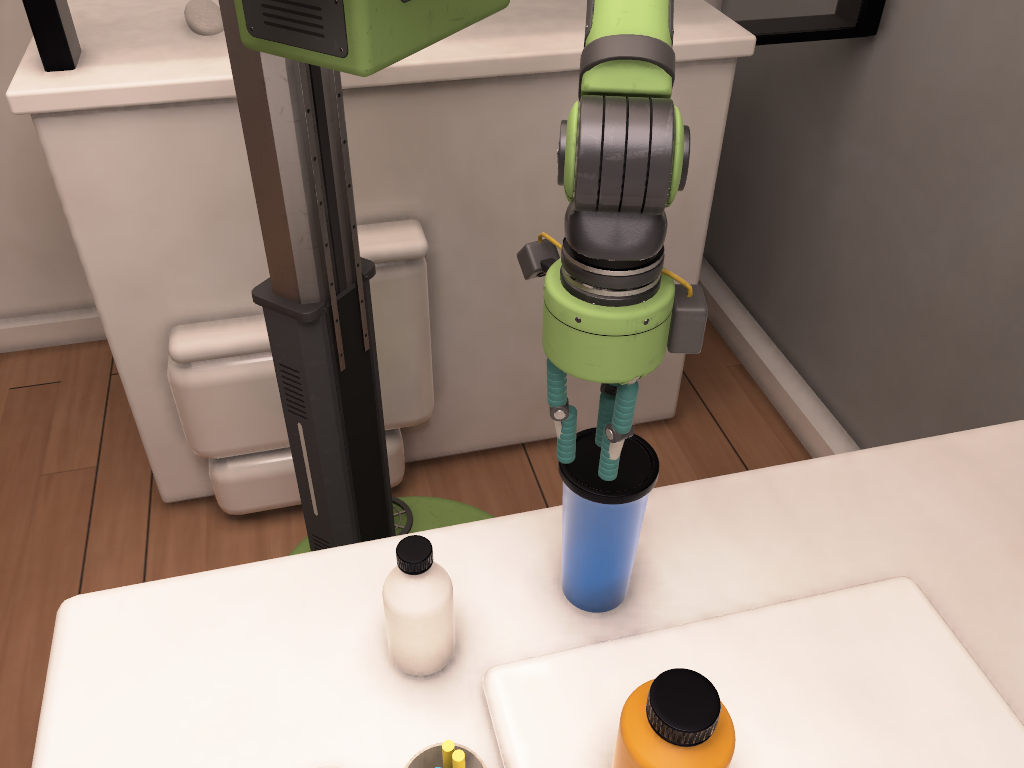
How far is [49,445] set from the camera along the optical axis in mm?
2234

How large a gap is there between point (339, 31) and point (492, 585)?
52.5cm

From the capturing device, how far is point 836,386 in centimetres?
221.1

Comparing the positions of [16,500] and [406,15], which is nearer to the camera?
[406,15]

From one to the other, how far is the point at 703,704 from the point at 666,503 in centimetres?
35.2

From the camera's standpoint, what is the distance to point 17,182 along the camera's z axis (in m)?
2.30

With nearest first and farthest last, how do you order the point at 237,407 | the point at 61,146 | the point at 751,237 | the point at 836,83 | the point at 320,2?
the point at 320,2 < the point at 61,146 < the point at 237,407 < the point at 836,83 < the point at 751,237

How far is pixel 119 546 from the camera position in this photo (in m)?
1.98

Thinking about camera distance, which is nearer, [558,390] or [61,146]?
[558,390]

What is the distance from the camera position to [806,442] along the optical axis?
7.402ft

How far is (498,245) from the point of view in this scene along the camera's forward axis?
1.87m

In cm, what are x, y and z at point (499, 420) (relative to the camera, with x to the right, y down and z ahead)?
(-3.1, 9.0, 218.2)

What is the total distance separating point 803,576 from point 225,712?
0.52 metres

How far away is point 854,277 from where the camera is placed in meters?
2.07

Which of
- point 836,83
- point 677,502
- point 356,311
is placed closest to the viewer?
point 677,502

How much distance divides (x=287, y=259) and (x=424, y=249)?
0.59 meters

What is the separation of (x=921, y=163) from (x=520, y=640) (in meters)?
1.48

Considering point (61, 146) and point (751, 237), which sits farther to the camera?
point (751, 237)

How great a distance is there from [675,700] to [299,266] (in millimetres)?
795

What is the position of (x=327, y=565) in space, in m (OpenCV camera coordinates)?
(-0.171, 0.168, 0.819)

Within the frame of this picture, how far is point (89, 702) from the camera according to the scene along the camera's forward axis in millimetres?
708

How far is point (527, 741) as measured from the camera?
662 mm

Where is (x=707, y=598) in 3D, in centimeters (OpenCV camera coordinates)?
(17.6, 19.3, 79.6)
